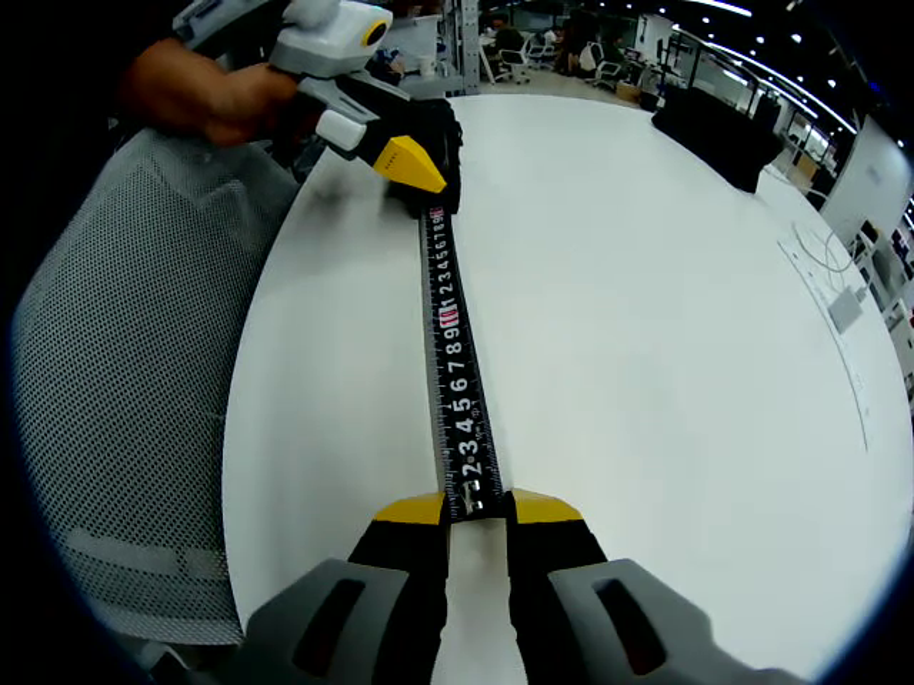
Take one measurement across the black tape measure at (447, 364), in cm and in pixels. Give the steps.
Actual size ≈ 2.3 cm
Endpoints: (429, 368), (475, 359)
Size in pixels = √((475 - 429)² + (368 - 359)²) = 47 px
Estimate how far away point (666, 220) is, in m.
0.217
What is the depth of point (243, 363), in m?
0.165
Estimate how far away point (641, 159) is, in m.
0.282
